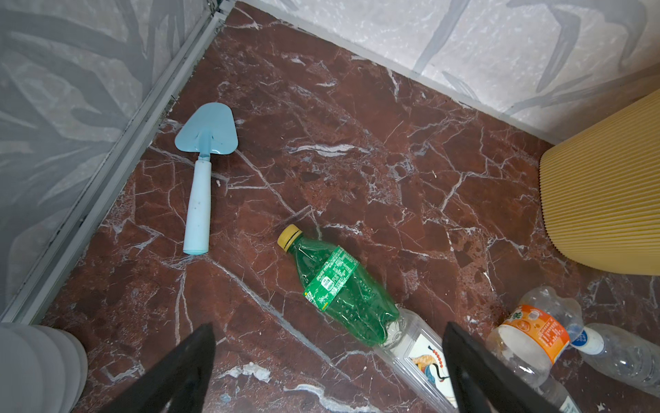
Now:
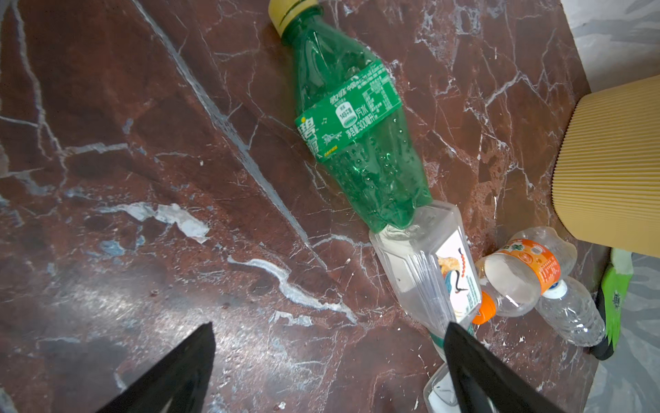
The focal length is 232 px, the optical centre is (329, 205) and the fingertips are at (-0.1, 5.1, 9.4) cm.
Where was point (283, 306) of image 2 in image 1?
out of view
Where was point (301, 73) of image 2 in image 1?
[300, 268]
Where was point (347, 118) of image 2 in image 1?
[328, 285]
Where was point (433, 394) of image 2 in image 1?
out of view
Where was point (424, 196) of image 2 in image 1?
[390, 315]
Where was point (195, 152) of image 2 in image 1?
[256, 328]
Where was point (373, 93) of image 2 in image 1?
[339, 266]
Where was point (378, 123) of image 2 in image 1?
[347, 281]
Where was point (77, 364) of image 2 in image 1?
out of view
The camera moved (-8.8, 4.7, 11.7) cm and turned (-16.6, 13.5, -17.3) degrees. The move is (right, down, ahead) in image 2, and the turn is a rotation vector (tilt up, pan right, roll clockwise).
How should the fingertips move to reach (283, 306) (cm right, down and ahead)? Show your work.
Match in image 1: out of view, so can't triangulate
Estimated depth ~ 17.9 cm
Right of the camera ~ -3.5 cm
Down from the camera ~ 7.3 cm
From the fingertips = (right, down, depth) - fingertips = (-3.5, 7.3, 17.9) - (-0.1, 5.1, 9.4) = (-3.4, 2.2, 8.5) cm
Between the fingers? no
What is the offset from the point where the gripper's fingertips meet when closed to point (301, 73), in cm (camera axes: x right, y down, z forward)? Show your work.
Match in image 1: (300, 268)
Lens distortion: small, but non-square pixels can throw off triangulation
Estimated depth ~ 14.6 cm
Right of the camera ~ -1.7 cm
Down from the camera ~ -7.8 cm
From the fingertips = (right, down, depth) - fingertips = (-1.7, -7.8, 14.6) - (-0.1, 5.1, 9.4) = (-1.6, -12.9, 5.2) cm
Between the fingers? no
